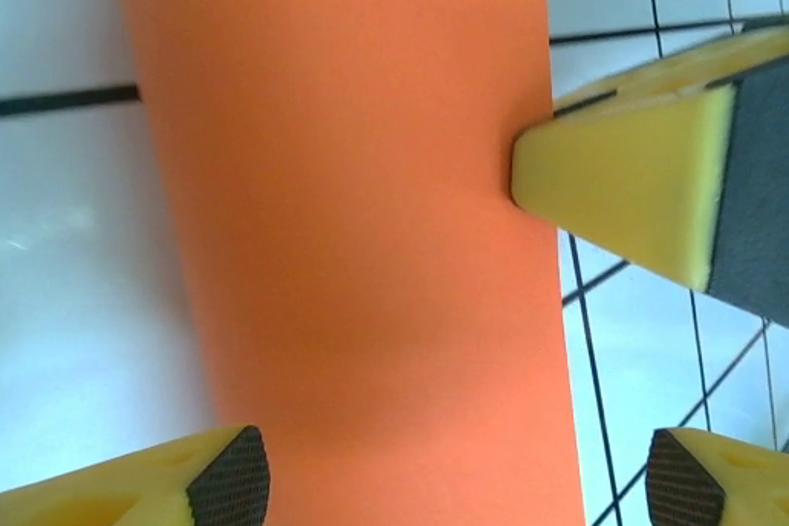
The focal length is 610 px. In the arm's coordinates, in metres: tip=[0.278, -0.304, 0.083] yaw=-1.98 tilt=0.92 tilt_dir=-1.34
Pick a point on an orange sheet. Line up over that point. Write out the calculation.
Orange sheet: pixel (337, 20)
Going straight down, the gripper lands at: (334, 416)
Error right in the picture ≈ -0.010 m
Error up in the picture ≈ 0.070 m
Picture right, in the arm's axes = (cos(yaw), sin(yaw)) = (cos(-1.98), sin(-1.98)) = (-0.398, -0.917)
Picture up, in the arm's axes = (-sin(yaw), cos(yaw)) = (0.917, -0.398)
Move = error right * picture right + error up * picture up = -0.010 * (-0.398, -0.917) + 0.070 * (0.917, -0.398) = (0.068, -0.019) m
Goal = tip + move = (0.278, -0.304) + (0.068, -0.019) = (0.346, -0.323) m
Length of the move = sqrt(0.068^2 + (-0.019)^2) = 0.071 m
Already lined up (within 0.02 m)? 0.071 >= 0.02, so no
